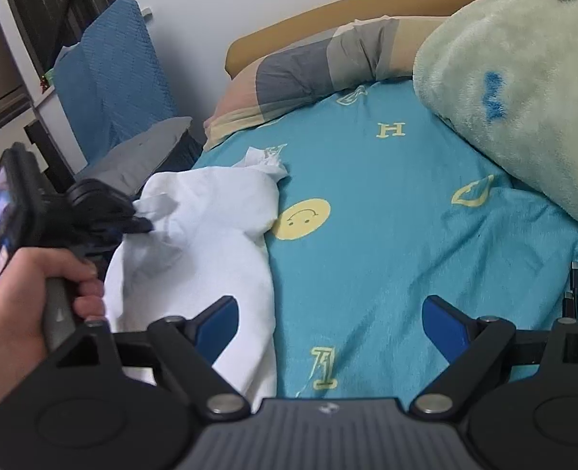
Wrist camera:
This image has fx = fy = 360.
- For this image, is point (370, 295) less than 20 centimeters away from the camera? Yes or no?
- no
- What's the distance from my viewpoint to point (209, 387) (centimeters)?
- Approximately 6.5 centimeters.
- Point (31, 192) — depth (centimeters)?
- 22.5 centimeters.
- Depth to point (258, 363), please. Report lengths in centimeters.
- Roughly 24.2 centimeters.
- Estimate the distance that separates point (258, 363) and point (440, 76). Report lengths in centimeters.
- Straight line: 34.6 centimeters.
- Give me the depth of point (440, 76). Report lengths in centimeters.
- Close to 34.7 centimeters.
